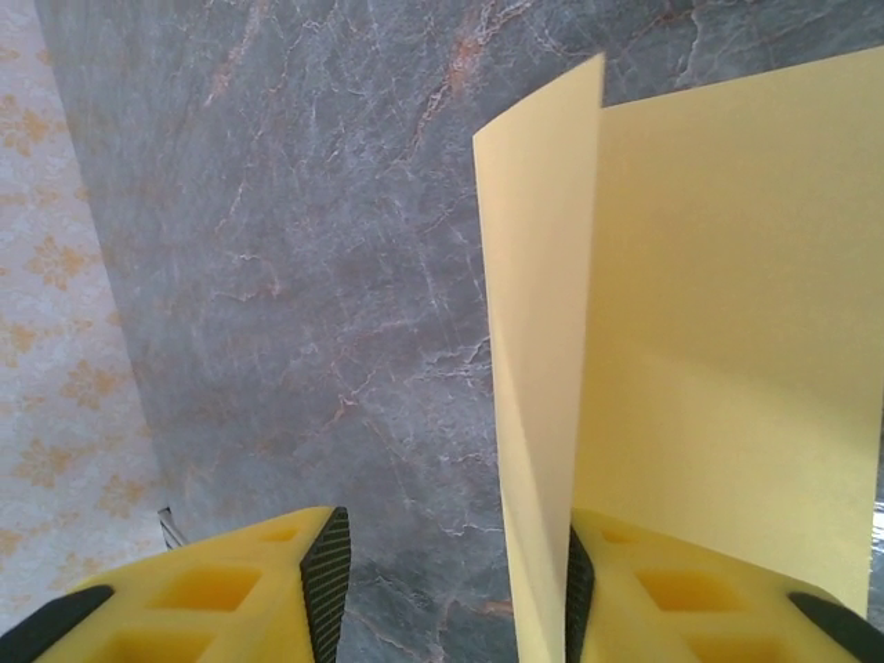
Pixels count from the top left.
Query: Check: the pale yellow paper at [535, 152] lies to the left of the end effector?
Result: No.
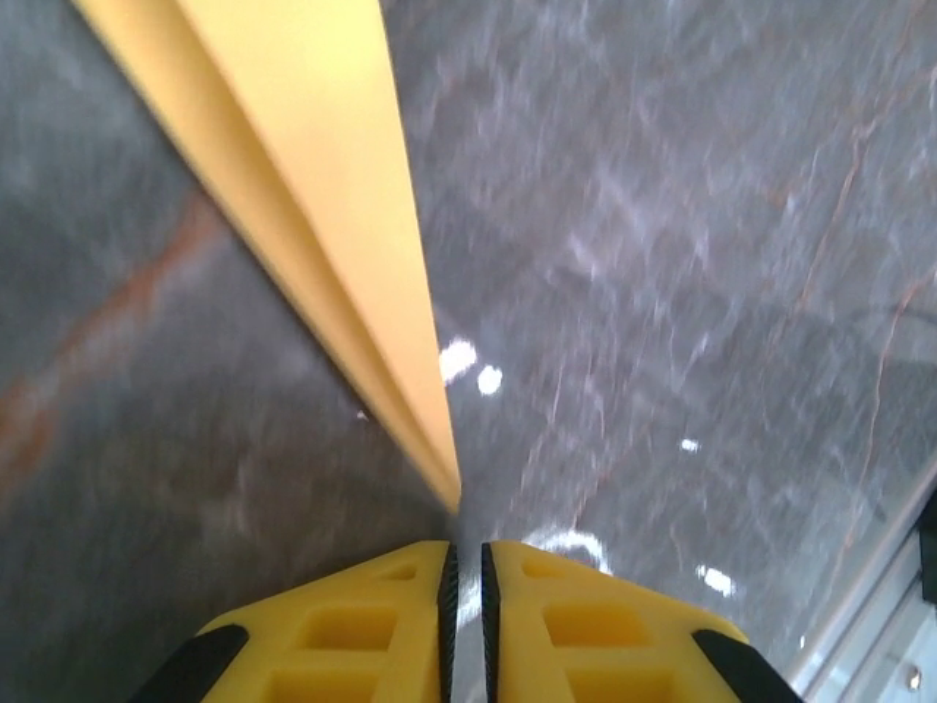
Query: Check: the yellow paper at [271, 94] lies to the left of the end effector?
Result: Yes.
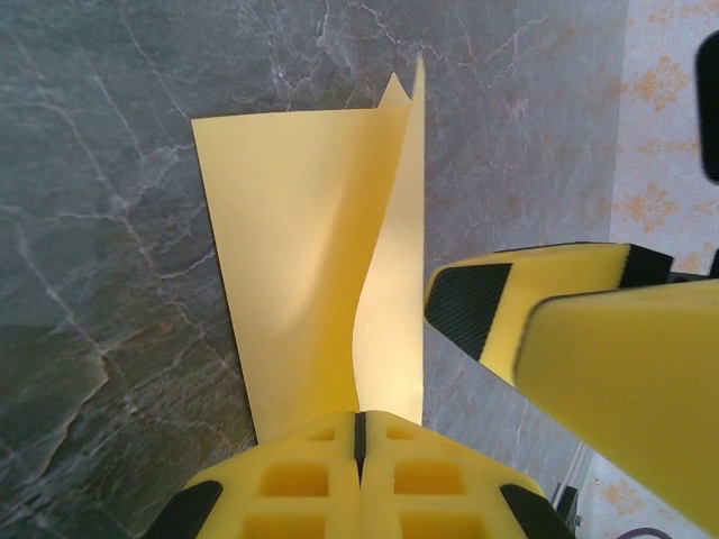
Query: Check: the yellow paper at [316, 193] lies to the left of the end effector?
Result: Yes.
